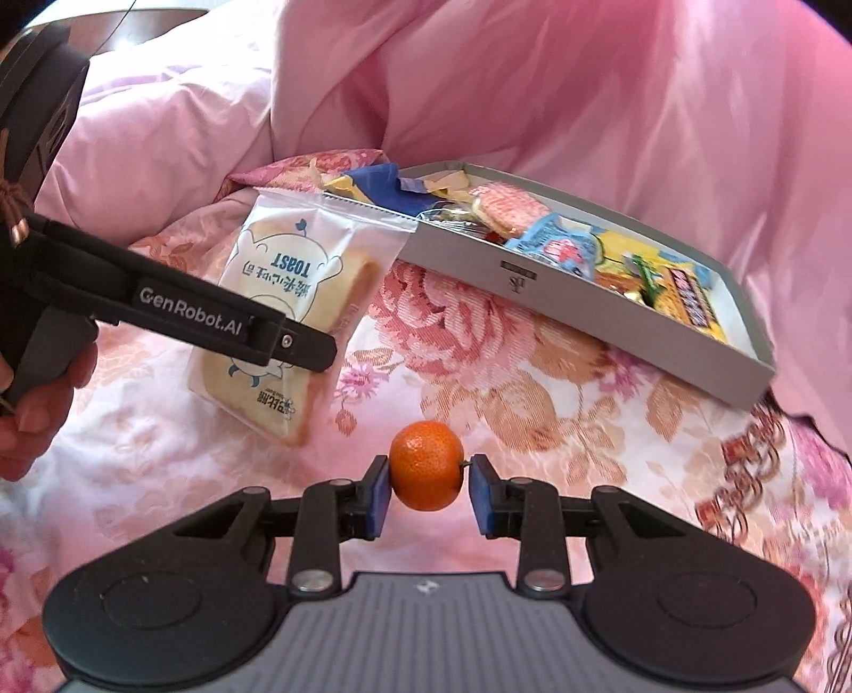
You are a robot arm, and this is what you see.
Measured from the camera, the closer of the box @ column 735, row 371 and the flowered bedspread @ column 560, row 408 is the box.
Given the small orange mandarin @ column 427, row 456 and the white bread packet @ column 314, row 258, the farther one from the lens is the white bread packet.
